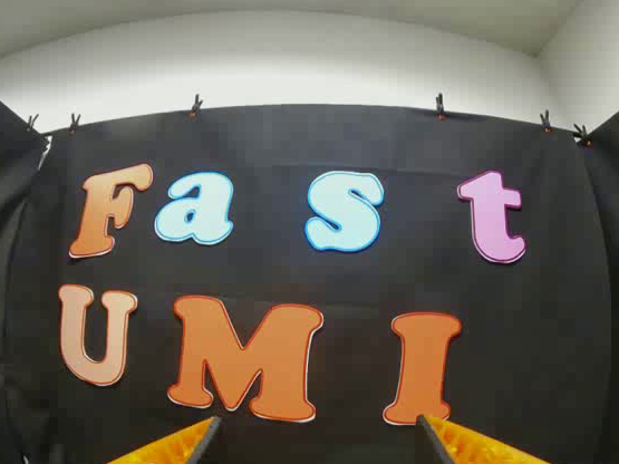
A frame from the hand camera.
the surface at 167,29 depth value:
213.3 centimeters.
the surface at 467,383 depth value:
74.5 centimeters.
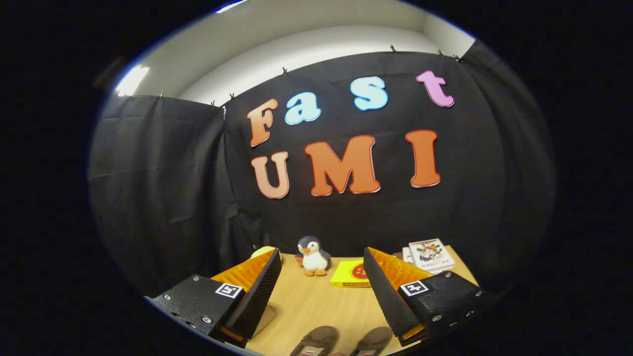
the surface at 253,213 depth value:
116.9 centimeters.
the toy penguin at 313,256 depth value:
65.9 centimeters.
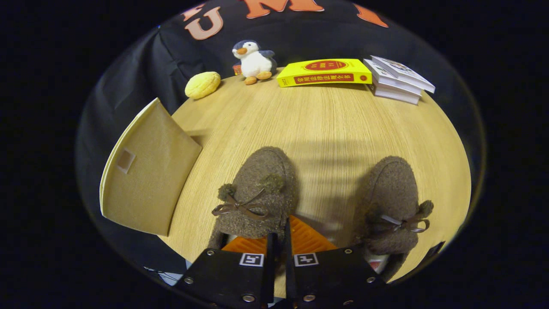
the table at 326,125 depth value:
25.1 centimeters.
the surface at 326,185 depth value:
19.1 centimeters.
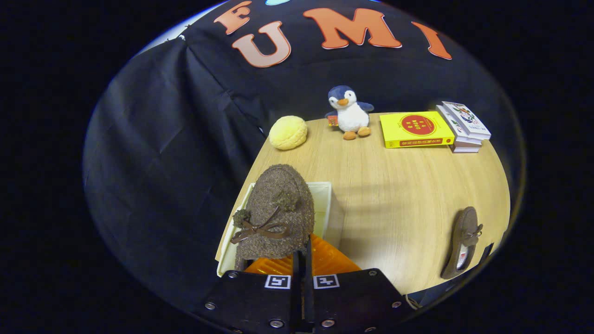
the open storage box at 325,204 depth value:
24.2 centimeters.
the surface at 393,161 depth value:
41.7 centimeters.
